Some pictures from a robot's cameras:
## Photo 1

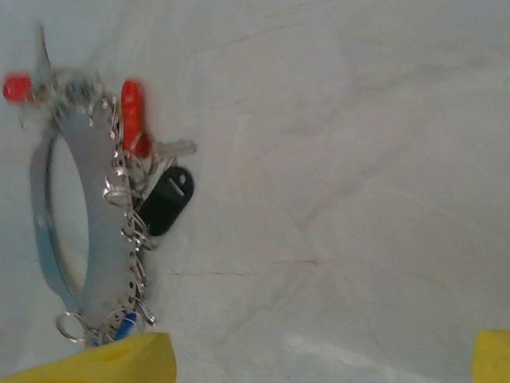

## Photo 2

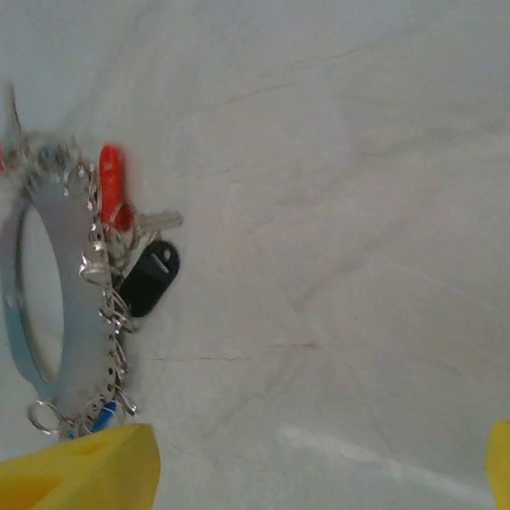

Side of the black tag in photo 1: left.
